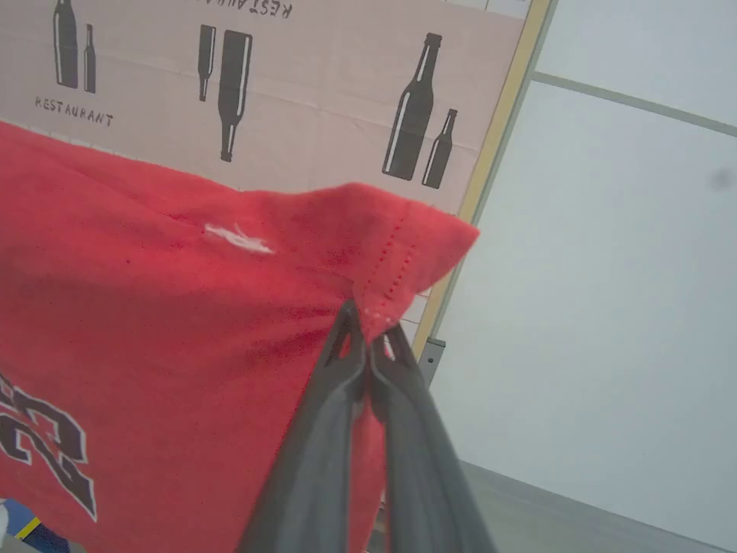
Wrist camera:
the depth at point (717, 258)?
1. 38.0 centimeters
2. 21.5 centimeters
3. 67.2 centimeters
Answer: 3. 67.2 centimeters
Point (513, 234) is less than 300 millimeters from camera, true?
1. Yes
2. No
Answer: 2. No
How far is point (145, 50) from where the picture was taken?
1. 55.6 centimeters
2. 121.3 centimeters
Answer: 1. 55.6 centimeters
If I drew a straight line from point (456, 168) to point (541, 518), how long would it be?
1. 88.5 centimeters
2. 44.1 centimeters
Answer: 1. 88.5 centimeters
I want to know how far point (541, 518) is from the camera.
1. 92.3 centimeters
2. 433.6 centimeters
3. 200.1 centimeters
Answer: 1. 92.3 centimeters
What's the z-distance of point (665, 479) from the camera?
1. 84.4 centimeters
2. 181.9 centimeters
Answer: 1. 84.4 centimeters
